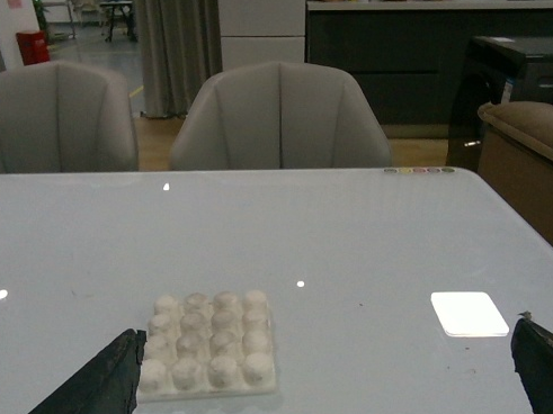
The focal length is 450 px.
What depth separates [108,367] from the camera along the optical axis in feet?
0.270

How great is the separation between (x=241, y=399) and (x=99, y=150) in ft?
2.495

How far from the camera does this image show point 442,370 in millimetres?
432

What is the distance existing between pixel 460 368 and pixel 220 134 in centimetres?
72.2

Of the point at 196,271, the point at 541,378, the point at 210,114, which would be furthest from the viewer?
the point at 210,114

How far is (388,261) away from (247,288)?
197mm

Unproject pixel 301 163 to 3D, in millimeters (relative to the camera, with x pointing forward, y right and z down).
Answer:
(1015, 55, -96)

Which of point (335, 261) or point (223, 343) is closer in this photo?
point (223, 343)

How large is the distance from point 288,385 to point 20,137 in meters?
0.921

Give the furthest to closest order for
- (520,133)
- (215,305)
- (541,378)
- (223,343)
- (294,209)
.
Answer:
1. (520,133)
2. (294,209)
3. (215,305)
4. (223,343)
5. (541,378)

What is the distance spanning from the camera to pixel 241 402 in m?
0.398

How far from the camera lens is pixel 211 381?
416 mm

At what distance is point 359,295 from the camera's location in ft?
1.773

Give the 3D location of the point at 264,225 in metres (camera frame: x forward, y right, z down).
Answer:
(0.705, -0.020, 0.030)

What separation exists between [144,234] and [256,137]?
41.4cm

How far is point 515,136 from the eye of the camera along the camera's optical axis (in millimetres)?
1445

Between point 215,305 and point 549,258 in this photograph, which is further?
point 549,258

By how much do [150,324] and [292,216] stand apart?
12.48 inches

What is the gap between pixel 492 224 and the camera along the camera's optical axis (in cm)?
69.7

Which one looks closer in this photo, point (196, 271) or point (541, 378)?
point (541, 378)

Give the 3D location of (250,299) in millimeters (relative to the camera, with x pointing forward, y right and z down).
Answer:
(521, -30, 109)

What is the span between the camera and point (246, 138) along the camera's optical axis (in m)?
1.011

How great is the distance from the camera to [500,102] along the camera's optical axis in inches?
69.26
